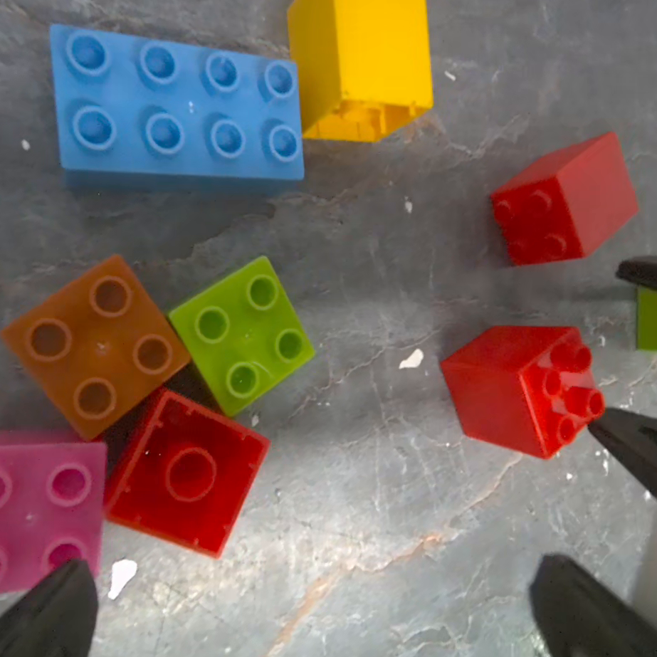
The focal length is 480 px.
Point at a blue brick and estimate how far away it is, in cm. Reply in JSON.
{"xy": [176, 104], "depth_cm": 12.4}
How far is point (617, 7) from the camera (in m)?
0.232
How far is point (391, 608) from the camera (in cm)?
17.8
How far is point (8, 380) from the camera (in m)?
0.125
